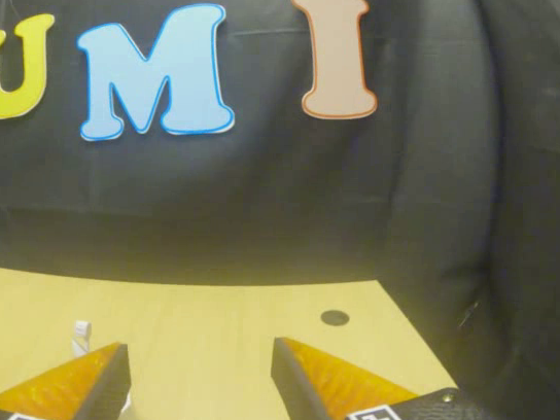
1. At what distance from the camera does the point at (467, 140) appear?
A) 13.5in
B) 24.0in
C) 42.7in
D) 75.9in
B)
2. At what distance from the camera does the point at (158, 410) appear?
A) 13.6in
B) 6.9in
A)
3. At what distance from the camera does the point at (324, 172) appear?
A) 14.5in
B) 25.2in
B)
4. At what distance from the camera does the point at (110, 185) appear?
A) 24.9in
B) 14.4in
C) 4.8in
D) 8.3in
A)
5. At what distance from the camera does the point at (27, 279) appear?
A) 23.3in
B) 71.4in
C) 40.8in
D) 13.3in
A)
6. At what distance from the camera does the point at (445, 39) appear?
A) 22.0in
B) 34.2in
A)
